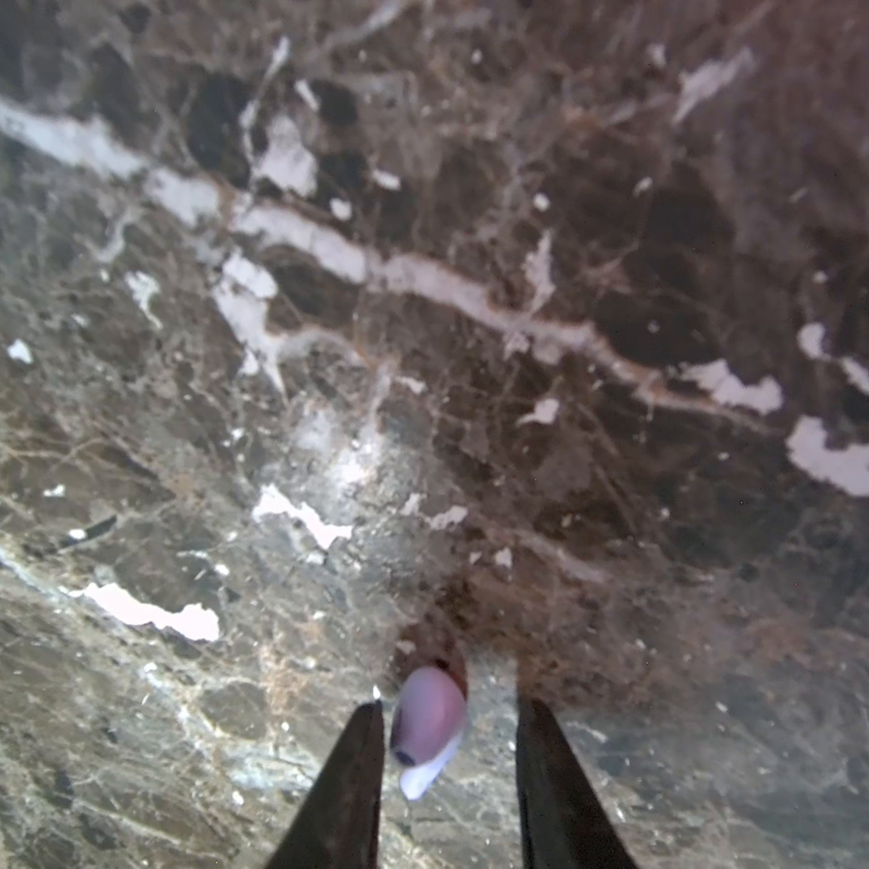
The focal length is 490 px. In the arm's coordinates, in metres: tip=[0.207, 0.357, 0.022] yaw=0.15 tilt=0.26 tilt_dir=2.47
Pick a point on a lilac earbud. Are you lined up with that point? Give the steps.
Lilac earbud: pixel (430, 716)
Spot straight below the gripper: (440, 729)
Offset right in the picture ≈ -0.002 m
Offset up in the picture ≈ 0.003 m
Picture right, in the arm's axes = (cos(yaw), sin(yaw)) = (cos(0.15), sin(0.15)) = (0.989, 0.149)
Picture up, in the arm's axes = (-sin(yaw), cos(yaw)) = (-0.149, 0.989)
Move = offset right × picture right + offset up × picture up = -0.002 × (0.989, 0.149) + 0.003 × (-0.149, 0.989) = (-0.002, 0.003) m
Goal = tip + move = (0.207, 0.357) + (-0.002, 0.003) = (0.205, 0.360) m
Distance to move = √((-0.002)² + 0.003²) = 0.004 m
Lined up (within 0.02 m)? 0.004 < 0.02, so yes
